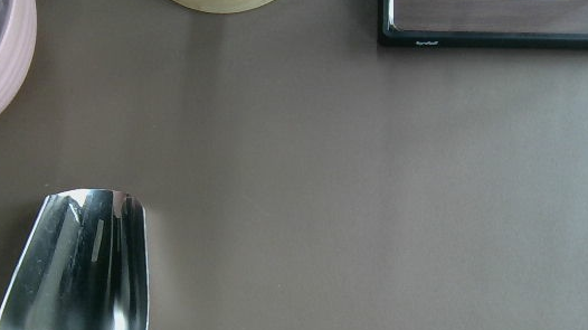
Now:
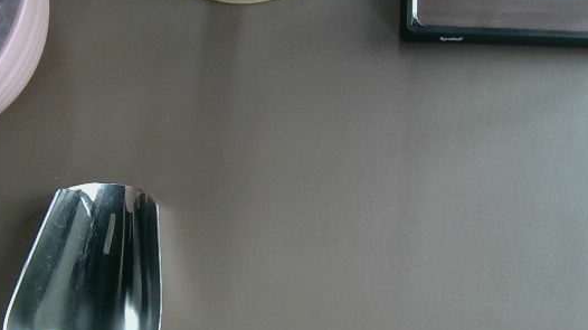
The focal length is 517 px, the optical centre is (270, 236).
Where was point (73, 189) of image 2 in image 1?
[62, 195]
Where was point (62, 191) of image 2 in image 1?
[51, 197]
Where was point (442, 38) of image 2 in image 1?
[418, 43]
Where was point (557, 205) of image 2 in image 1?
[534, 202]
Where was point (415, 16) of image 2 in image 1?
[391, 21]
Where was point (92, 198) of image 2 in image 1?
[80, 204]
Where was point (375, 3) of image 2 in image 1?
[353, 10]
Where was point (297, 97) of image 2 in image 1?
[279, 102]
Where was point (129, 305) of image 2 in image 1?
[117, 308]
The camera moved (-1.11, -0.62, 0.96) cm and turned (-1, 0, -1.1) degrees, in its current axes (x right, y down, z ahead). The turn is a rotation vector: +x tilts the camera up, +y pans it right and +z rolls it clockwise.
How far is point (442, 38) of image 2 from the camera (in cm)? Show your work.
Same point in image 1: (418, 43)
Lens distortion: small
With the camera's turn undone = (418, 43) rotated by (1, 0, 1.1) degrees = (423, 36)
Disparity in x = 423 - 442 = -19 px
Pixels from centre = 423 - 270 = 153 px
Depth = (focal length * move right - pixels from centre * move ahead) / disparity = (517 * (-1.11) - 153 * 0.96) / (-19) = (-573.87 - 146.88) / (-19) = -720.75 / (-19) = 37.9 cm
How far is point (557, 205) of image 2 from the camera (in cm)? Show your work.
Same point in image 1: (534, 202)
Lens distortion: small
With the camera's turn undone = (534, 202) rotated by (1, 0, 1.1) degrees = (535, 198)
Disparity in x = 535 - 557 = -22 px
Pixels from centre = 535 - 270 = 265 px
Depth = (focal length * move right - pixels from centre * move ahead) / disparity = (517 * (-1.11) - 265 * 0.96) / (-22) = (-573.87 - 254.4) / (-22) = -828.27 / (-22) = 37.6 cm
